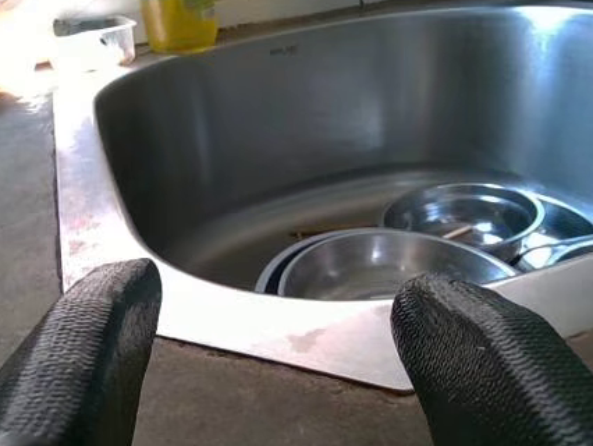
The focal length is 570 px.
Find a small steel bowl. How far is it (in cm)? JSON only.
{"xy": [501, 215], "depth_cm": 53.9}
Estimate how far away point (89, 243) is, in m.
0.211
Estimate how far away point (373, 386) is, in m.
0.128
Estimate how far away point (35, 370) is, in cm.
6.5
